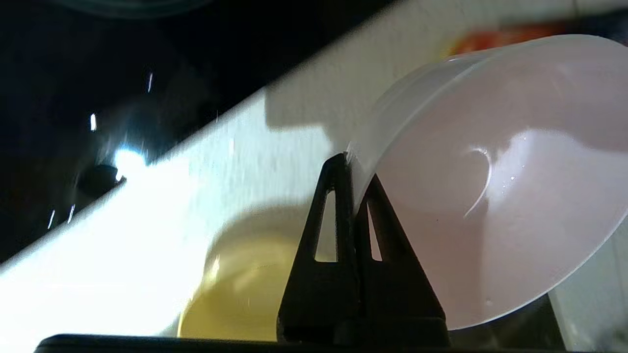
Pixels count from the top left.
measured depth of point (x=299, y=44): 20.3 cm
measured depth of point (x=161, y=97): 19.2 cm
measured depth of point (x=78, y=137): 18.6 cm
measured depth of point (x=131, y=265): 22.2 cm
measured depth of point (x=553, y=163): 14.7 cm
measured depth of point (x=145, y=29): 17.8 cm
